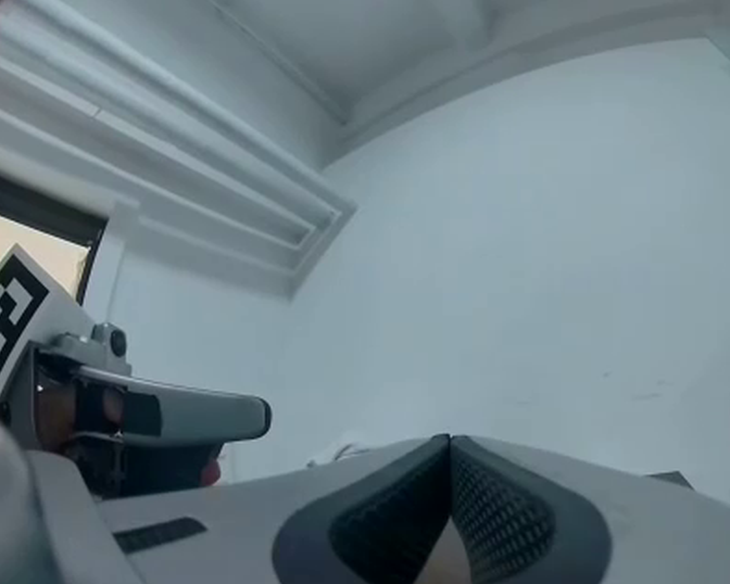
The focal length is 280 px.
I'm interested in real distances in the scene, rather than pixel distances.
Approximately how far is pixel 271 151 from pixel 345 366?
1.10m

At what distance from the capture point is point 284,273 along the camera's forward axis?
2.02 m

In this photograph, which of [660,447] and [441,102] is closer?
[660,447]

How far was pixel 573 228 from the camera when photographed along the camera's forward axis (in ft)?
2.70

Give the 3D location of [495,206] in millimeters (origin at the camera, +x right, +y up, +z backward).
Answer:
(539, 371, -1074)

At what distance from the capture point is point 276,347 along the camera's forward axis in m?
1.85

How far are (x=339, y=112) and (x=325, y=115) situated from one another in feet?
0.55

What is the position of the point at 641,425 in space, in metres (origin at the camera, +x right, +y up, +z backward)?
(0.783, -0.409, -0.516)

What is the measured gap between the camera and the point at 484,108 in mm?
1286

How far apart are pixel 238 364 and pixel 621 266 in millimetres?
1926

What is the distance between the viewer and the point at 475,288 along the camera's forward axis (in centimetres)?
103.8

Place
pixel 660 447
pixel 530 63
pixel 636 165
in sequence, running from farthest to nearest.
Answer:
pixel 530 63
pixel 636 165
pixel 660 447

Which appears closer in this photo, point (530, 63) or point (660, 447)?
point (660, 447)

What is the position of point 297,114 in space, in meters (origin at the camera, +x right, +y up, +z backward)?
(-0.619, 1.446, -2.169)

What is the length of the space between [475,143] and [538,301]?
0.89 meters

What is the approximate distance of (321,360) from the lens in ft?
5.14

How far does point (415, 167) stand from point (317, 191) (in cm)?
56.1

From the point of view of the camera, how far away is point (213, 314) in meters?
1.62

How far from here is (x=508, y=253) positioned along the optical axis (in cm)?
98.0

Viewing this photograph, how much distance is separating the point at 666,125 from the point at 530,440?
1.38 metres

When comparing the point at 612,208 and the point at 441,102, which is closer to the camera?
the point at 612,208

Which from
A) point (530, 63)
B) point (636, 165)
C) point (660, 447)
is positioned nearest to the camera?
point (660, 447)

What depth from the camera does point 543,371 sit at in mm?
775
